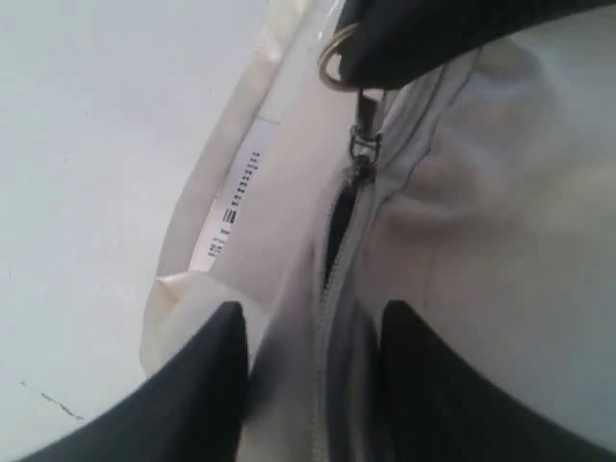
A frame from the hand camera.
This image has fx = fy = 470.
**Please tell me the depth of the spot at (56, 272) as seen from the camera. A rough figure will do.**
12in

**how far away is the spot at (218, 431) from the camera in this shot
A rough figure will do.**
3in

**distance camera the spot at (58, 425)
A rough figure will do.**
11in

